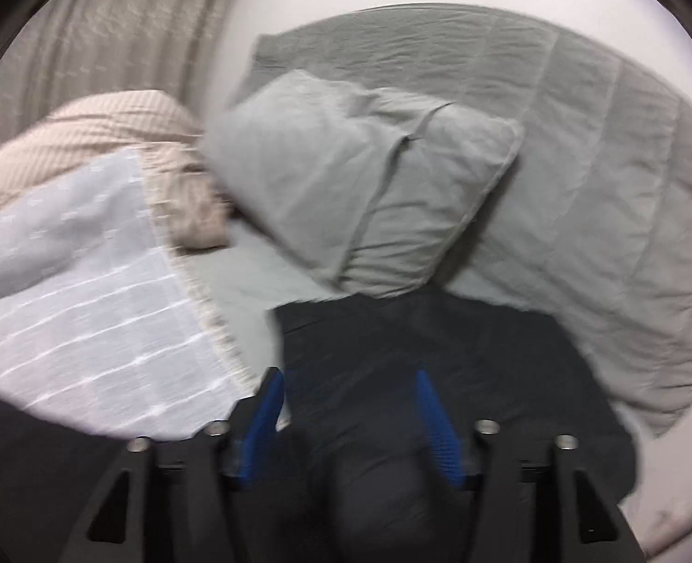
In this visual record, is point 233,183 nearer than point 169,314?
No

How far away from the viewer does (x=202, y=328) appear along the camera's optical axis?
0.970 feet

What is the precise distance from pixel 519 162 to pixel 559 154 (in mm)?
75

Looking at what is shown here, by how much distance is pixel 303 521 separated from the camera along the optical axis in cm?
14.7

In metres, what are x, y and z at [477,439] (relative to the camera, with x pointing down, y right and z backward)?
(0.046, 0.039, -0.068)

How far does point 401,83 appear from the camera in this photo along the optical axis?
478 mm

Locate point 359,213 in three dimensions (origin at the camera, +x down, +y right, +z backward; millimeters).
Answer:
(-99, 19, -406)

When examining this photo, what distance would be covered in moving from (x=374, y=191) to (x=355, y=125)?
12.8 centimetres

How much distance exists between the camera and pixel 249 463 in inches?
2.39

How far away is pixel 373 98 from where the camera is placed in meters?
0.422

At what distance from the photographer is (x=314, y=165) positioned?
43.4 centimetres

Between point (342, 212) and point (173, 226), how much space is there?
11.22 inches

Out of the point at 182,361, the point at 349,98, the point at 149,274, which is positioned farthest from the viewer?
the point at 349,98

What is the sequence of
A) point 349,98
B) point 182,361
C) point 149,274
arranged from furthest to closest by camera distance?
point 349,98
point 149,274
point 182,361

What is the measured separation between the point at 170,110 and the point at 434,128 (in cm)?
60.1

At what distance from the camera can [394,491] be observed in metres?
0.153

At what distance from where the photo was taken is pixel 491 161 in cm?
34.9

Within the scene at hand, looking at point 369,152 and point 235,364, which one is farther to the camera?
point 369,152

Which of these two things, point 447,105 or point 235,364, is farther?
point 447,105

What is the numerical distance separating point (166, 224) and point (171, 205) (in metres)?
0.036

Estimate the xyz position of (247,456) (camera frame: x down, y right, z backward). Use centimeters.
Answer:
(4.6, -2.7, -6.2)

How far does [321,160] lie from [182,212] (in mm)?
252

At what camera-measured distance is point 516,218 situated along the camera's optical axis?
38.7cm
